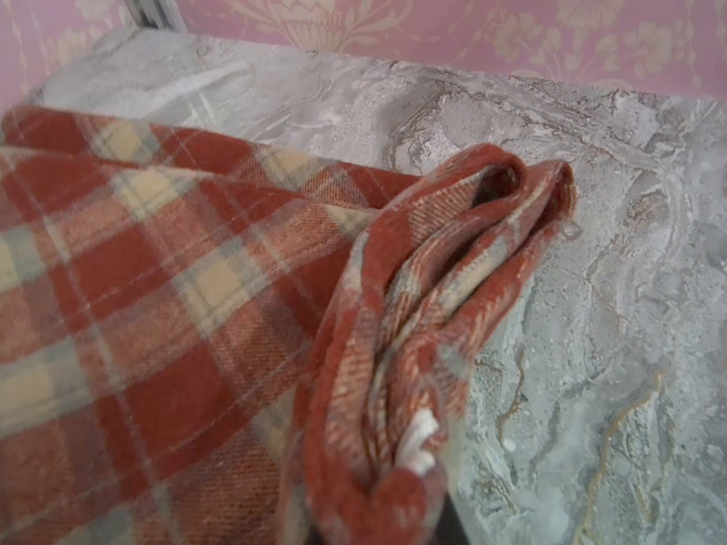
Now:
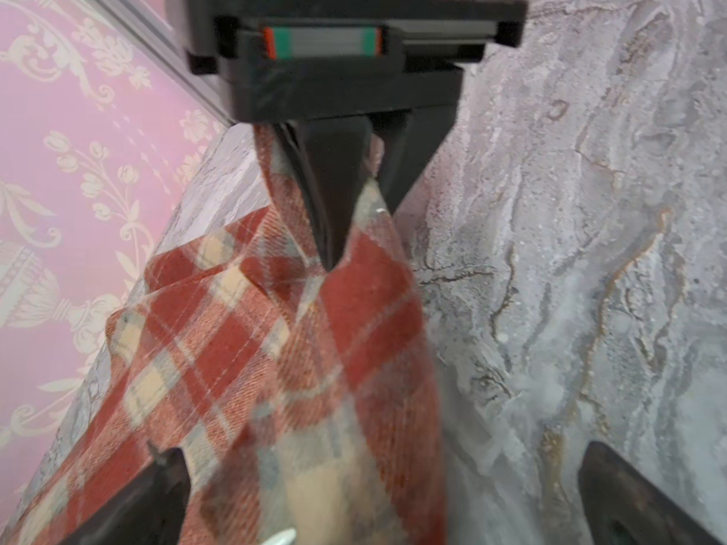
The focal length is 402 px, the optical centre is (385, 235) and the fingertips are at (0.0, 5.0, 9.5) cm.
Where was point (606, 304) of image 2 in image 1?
[609, 443]
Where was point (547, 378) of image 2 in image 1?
[553, 502]
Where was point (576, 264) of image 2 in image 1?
[584, 393]
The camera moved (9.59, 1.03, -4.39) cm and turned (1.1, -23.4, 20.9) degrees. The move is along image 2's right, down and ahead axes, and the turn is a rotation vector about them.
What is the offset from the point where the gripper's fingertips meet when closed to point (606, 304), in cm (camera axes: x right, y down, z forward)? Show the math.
In image 1: (609, 443)
Lens distortion: small
Without the rotation = (609, 443) rotated by (-1.1, 23.4, -20.9) degrees = (1024, 378)
Disparity in x = 1024 - 606 = 418 px
Pixels from centre = 1024 - 385 = 639 px
Depth = (focal length * move right - pixels from centre * move ahead) / disparity = (402 * 9.59 - 639 * (-4.39)) / 418 = (3855.18 - (-2805.21)) / 418 = 6660.39 / 418 = 15.9 cm
Right of the camera = (x - centre x) * depth / focal length = (606 - 385) * 15.9 / 402 = 8.7 cm
Down from the camera = (y - centre y) * depth / focal length = (304 - 235) * 15.9 / 402 = 2.7 cm
Offset = (right, down, depth) - fingertips = (8.7, 2.7, 15.9) - (0.0, 5.0, 9.5) = (8.7, -2.3, 6.4) cm
Would closing now pinch that exact spot? no
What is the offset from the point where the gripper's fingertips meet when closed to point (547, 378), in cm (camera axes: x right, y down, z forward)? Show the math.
In image 1: (553, 502)
Lens distortion: small
Without the rotation = (553, 502) rotated by (-1.1, 23.4, -20.9) degrees = (948, 477)
Disparity in x = 948 - 547 = 401 px
Pixels from centre = 948 - 385 = 563 px
Depth = (focal length * move right - pixels from centre * move ahead) / disparity = (402 * 9.59 - 563 * (-4.39)) / 401 = (3855.18 - (-2471.57)) / 401 = 6326.75 / 401 = 15.8 cm
Right of the camera ≈ 6.4 cm
Down from the camera ≈ 5.3 cm
Offset = (right, down, depth) - fingertips = (6.4, 5.3, 15.8) - (0.0, 5.0, 9.5) = (6.4, 0.3, 6.3) cm
Would closing now pinch that exact spot? no
